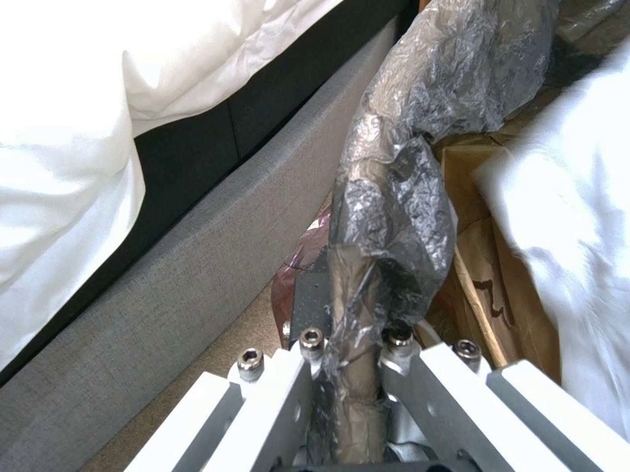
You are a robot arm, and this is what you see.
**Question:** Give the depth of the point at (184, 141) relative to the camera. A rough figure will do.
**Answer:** Depth: 42cm.

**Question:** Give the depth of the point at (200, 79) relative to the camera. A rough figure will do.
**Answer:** Depth: 36cm.

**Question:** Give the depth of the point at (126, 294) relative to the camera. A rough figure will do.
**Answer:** Depth: 42cm.

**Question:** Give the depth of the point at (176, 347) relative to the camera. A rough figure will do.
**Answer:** Depth: 53cm.

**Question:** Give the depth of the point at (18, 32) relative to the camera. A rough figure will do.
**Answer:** Depth: 23cm.

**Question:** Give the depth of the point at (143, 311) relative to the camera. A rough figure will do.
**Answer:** Depth: 45cm.

